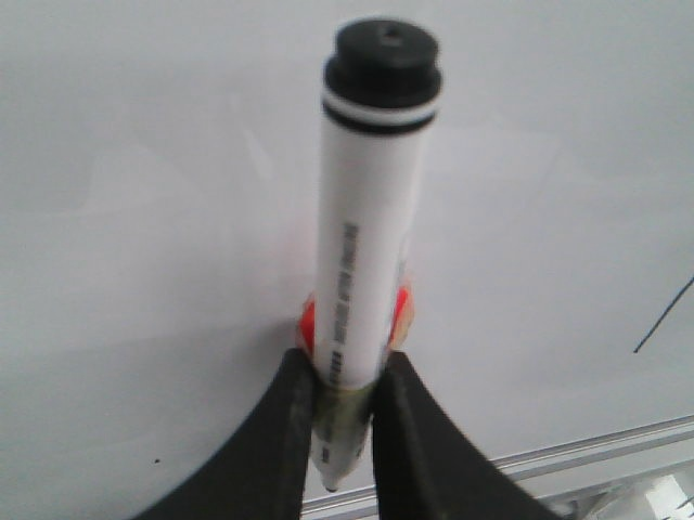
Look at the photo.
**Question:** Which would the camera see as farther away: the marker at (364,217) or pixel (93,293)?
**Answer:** In this photo, of the marker at (364,217) and pixel (93,293), the more distant one is pixel (93,293).

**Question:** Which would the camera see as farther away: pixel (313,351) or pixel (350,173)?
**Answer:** In this photo, of pixel (313,351) and pixel (350,173), the more distant one is pixel (313,351).

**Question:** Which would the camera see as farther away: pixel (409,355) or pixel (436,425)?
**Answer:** In this photo, of pixel (409,355) and pixel (436,425), the more distant one is pixel (409,355).

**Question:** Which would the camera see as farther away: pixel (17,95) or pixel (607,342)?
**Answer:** In this photo, of pixel (17,95) and pixel (607,342), the more distant one is pixel (607,342).

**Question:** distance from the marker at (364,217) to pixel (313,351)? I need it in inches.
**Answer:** Between the marker at (364,217) and pixel (313,351), the distance is 1.6 inches.

